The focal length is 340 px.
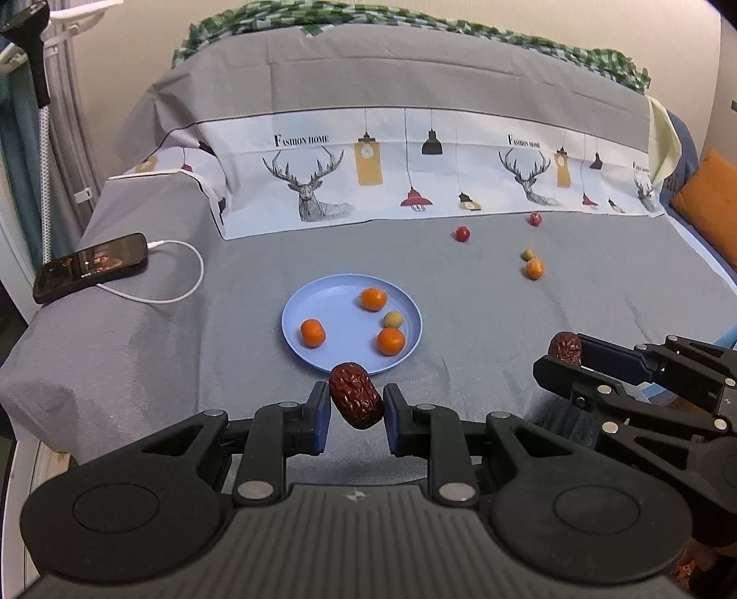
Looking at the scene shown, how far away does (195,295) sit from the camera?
45.7cm

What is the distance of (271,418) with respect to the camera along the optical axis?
3.65 inches

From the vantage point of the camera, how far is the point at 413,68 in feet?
2.184

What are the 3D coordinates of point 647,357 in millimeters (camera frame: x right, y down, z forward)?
(157, 27, 135)

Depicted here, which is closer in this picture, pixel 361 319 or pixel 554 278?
pixel 361 319

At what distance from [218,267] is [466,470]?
0.600 metres

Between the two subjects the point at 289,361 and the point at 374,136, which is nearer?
the point at 289,361

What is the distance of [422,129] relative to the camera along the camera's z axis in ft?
2.436

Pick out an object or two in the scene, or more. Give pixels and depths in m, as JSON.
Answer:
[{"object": "deer-print sheet", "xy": [415, 171], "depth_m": 0.785}, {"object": "phone", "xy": [92, 267], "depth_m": 0.309}, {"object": "greenish fruit", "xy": [528, 254], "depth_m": 0.634}, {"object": "blue plate", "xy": [323, 293], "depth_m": 0.531}, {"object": "dark red date", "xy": [356, 394], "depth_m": 0.139}]

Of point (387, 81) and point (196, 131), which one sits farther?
point (387, 81)

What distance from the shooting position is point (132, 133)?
62.1 centimetres

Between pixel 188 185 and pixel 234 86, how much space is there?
296 mm

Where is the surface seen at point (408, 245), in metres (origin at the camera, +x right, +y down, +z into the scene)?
(0.097, -0.121, 0.655)

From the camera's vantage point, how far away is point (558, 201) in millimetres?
838

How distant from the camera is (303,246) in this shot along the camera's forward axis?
64.4 cm

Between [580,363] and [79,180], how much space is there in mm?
1010

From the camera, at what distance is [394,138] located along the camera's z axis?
29.31 inches

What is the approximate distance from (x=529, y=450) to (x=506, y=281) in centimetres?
55.6
